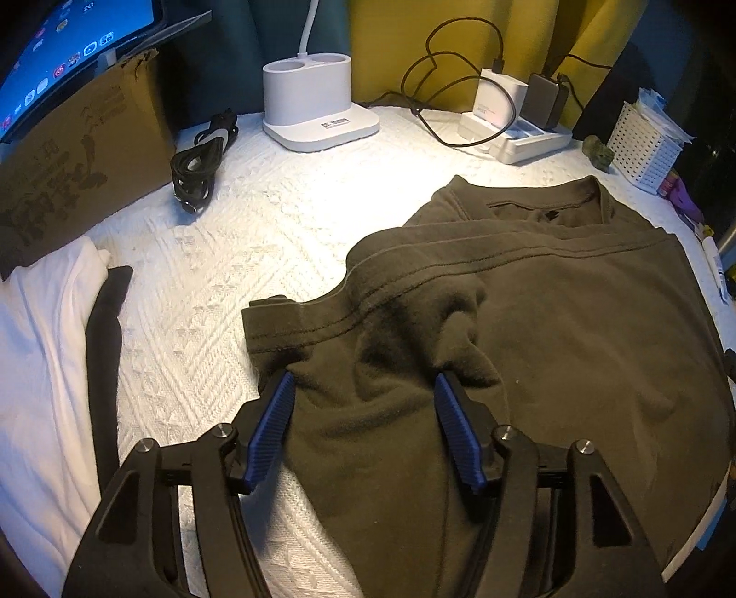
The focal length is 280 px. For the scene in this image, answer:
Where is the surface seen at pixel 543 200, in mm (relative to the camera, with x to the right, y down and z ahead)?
(152, -89, 195)

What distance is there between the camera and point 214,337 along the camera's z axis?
13.2 cm

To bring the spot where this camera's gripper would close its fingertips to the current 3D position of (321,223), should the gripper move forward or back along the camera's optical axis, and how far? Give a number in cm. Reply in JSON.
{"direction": "forward", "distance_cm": 4.4}

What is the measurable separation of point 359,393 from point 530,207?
0.190 m

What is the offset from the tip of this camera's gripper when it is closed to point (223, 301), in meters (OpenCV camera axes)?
(-0.078, -0.037, 0.012)

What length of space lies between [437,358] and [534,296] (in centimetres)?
7.6

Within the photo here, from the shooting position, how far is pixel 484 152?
23.7cm

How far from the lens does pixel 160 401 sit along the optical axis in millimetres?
113

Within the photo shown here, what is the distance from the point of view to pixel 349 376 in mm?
115

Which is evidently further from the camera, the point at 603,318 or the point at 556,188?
the point at 556,188

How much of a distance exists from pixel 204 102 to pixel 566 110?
48.8 cm

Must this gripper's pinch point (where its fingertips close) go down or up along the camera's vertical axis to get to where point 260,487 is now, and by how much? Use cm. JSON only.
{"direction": "down", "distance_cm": 4.6}

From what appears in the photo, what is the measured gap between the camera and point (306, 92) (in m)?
0.203

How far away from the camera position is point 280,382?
103mm

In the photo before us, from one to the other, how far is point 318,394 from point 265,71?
0.266m

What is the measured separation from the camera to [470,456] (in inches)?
2.71

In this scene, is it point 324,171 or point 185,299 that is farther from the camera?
point 324,171

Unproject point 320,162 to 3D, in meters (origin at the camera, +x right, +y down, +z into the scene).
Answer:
(-0.037, -0.117, 0.210)

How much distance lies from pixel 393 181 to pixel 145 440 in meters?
0.215

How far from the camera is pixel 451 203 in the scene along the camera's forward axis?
167 millimetres

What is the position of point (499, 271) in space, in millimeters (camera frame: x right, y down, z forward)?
(73, -18, 142)

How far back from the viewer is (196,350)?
12.8 centimetres

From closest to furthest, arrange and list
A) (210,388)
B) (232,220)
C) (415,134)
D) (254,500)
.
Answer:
(254,500)
(210,388)
(232,220)
(415,134)

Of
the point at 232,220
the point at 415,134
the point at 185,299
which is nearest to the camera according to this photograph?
the point at 185,299

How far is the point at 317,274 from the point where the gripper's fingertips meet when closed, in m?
0.062

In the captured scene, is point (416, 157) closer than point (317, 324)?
No

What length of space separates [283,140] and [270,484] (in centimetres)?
25.6
